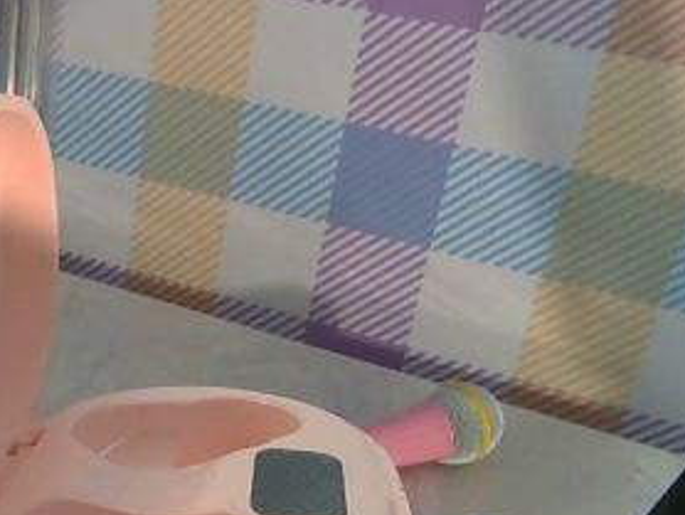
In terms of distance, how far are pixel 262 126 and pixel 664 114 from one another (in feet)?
0.997

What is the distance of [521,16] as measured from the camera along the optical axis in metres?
0.744

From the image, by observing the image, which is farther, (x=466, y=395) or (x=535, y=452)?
(x=535, y=452)

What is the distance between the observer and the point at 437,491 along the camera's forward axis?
23.96 inches

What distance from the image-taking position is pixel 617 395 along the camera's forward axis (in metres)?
0.804

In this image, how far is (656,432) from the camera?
0.805 m

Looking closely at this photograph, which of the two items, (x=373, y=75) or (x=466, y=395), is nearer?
(x=466, y=395)

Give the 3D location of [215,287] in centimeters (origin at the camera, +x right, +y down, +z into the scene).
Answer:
(-11.5, 2.7, 87.0)

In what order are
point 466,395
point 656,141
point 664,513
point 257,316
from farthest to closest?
point 257,316, point 656,141, point 466,395, point 664,513

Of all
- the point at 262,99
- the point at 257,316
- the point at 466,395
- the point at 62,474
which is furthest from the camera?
the point at 257,316

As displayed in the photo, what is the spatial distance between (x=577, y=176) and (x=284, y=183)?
0.757 feet

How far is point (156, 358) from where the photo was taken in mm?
701

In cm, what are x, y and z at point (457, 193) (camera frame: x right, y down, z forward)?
(8.7, -5.0, 79.2)

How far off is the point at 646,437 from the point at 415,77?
1.103 feet

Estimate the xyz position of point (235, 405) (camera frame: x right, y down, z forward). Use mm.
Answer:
(-11, 16, 103)

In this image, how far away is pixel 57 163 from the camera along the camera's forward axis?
2.863 ft

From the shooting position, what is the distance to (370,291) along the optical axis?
0.832 m

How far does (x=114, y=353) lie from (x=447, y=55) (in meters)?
0.339

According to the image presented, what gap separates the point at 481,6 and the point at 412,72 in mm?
70

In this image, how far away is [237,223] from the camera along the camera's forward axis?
33.31 inches

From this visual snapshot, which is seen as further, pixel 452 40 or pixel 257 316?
pixel 257 316

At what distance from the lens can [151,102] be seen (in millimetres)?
833

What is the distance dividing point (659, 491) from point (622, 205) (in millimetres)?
215
